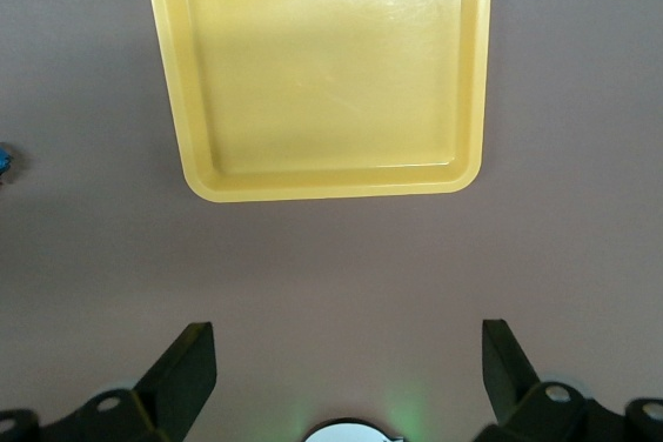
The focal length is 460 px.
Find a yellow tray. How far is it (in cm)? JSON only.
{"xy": [325, 66], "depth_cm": 49.4}
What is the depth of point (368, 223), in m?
0.562
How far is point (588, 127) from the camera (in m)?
0.528
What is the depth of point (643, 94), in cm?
51.6
